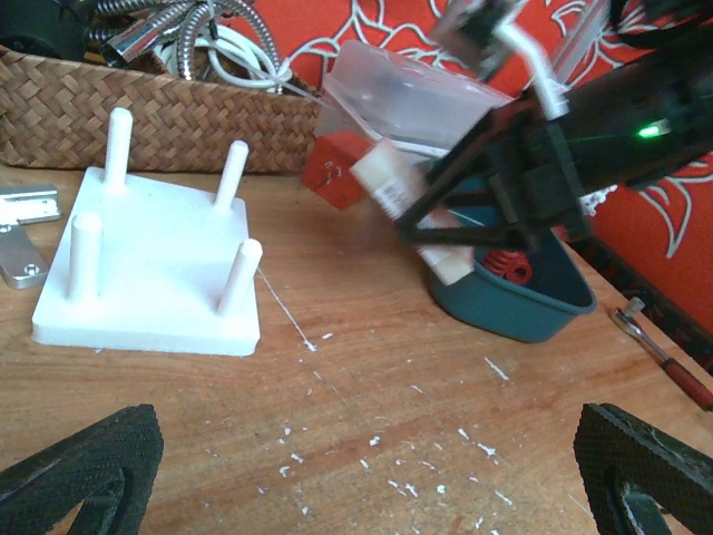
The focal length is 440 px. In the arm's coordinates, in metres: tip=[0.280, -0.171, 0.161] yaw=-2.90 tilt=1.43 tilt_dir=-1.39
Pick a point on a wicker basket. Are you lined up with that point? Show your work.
Wicker basket: pixel (58, 105)
Spot straight below the gripper: below the image
Offset right in the image: about -0.200 m
Offset up in the image: about 0.247 m
Image right, in the arm's axes = (cos(yaw), sin(yaw)) = (cos(-2.90), sin(-2.90)) = (-0.971, -0.239)
Image up, in the arm's axes = (-sin(yaw), cos(yaw)) = (0.239, -0.971)
Move = offset right * image right + offset up * image up = -0.200 * (-0.971, -0.239) + 0.247 * (0.239, -0.971) = (0.253, -0.192) m
New position = tip + move = (0.280, -0.171) + (0.253, -0.192) = (0.533, -0.363) m
Distance to move = sqrt(0.253^2 + (-0.192)^2) = 0.318 m
Lined up (within 0.02 m)? 0.318 >= 0.02, so no
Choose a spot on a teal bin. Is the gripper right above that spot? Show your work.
Teal bin: pixel (528, 312)
Spot straight below the gripper: below the image
Offset right in the image: about 0.199 m
Offset up in the image: about 0.242 m
Image right, in the arm's axes = (cos(yaw), sin(yaw)) = (cos(-2.90), sin(-2.90)) = (-0.971, -0.239)
Image up, in the arm's axes = (-sin(yaw), cos(yaw)) = (0.239, -0.971)
Move = offset right * image right + offset up * image up = 0.199 * (-0.971, -0.239) + 0.242 * (0.239, -0.971) = (-0.135, -0.283) m
New position = tip + move = (0.280, -0.171) + (-0.135, -0.283) = (0.145, -0.454) m
Distance to move = sqrt((-0.135)^2 + (-0.283)^2) = 0.314 m
Lined up (within 0.02 m)? 0.314 >= 0.02, so no
